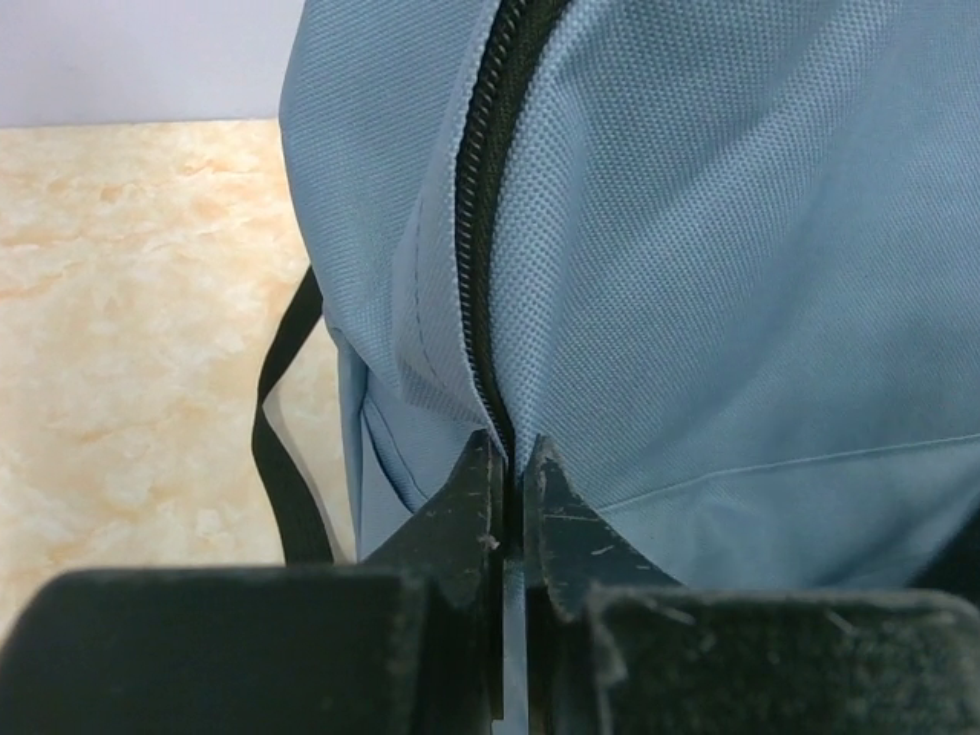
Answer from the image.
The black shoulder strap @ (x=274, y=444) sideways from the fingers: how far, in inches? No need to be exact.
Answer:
6 inches to the left
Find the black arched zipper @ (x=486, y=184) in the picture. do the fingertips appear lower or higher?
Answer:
lower
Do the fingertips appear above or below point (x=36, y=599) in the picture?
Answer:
above
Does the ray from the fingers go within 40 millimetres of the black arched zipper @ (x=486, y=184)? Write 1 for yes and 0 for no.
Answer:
0
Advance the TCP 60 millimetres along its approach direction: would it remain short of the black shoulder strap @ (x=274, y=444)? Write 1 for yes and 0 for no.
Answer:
1
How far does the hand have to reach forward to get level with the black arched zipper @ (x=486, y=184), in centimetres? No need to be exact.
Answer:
1 centimetre
